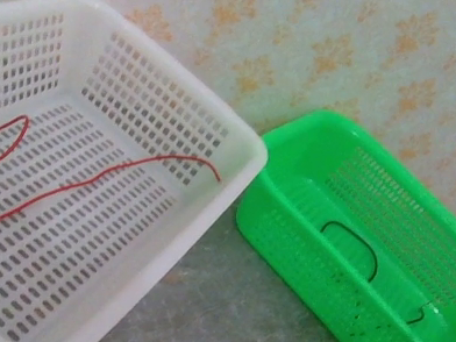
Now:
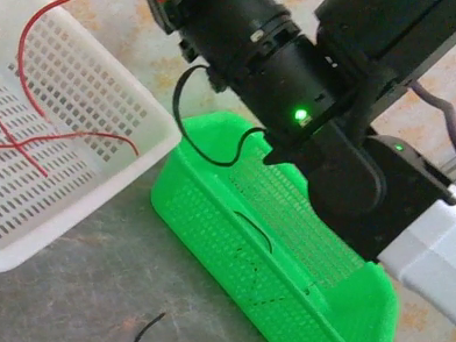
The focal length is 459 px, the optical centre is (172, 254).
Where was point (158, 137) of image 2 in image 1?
[242, 160]
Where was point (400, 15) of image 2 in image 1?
moved
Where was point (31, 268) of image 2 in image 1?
hidden
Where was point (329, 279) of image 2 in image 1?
[448, 296]
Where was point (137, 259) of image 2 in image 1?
[222, 295]
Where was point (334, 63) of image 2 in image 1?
moved
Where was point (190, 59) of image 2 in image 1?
moved
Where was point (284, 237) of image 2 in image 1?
[392, 248]
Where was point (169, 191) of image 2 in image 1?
[255, 215]
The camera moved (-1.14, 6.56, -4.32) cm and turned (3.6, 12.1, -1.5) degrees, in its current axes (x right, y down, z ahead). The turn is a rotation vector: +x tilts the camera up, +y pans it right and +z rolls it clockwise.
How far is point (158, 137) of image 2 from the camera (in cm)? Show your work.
Same point in image 1: (242, 160)
Lens distortion: small
With the camera's turn undone = (242, 160) rotated by (-3.6, -12.1, 1.5) degrees = (146, 191)
Disparity in y = 191 − 137 = 54 px
Pixels from centre = 191 − 254 = -63 px
Depth = (focal length × move down − pixels from centre × move ahead) ÷ disparity = (459 × 6.56 − (-63) × (-4.32)) ÷ 54 = (3011.04 − 272.16) ÷ 54 = 2738.88 ÷ 54 = 50.7 cm
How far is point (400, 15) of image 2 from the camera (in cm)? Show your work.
Same point in image 1: it moved, so can't triangulate
Estimated depth ≈ 24.1 cm
